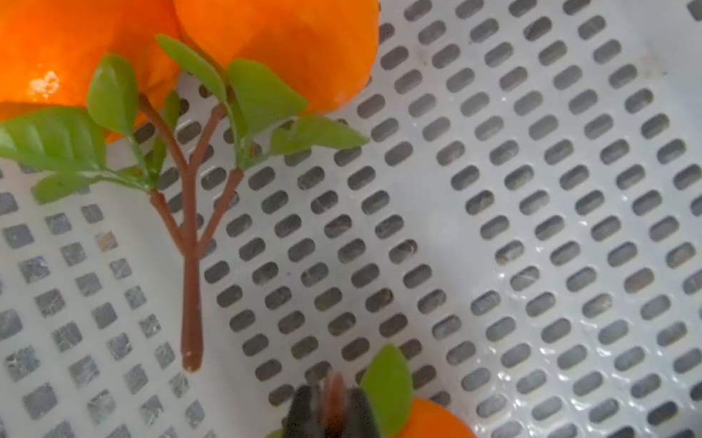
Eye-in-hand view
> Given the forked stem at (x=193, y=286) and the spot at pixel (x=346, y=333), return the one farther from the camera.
spot at pixel (x=346, y=333)
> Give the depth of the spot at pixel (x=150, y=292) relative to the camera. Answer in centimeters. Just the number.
16.9
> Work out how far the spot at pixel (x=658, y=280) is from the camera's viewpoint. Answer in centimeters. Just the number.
17.2
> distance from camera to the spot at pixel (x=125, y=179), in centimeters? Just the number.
13.6
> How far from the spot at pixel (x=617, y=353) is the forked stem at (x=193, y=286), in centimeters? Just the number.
14.4
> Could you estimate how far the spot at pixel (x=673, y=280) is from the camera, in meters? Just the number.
0.171
